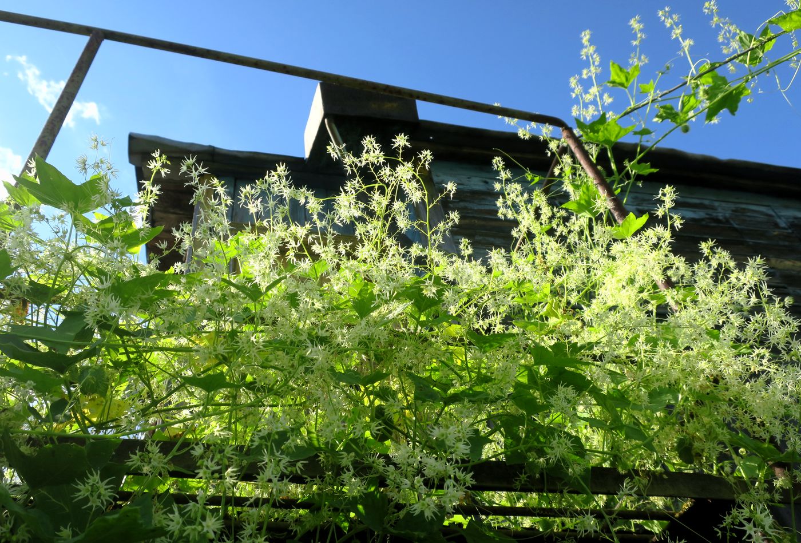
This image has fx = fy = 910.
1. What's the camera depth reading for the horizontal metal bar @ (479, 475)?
116.2 cm
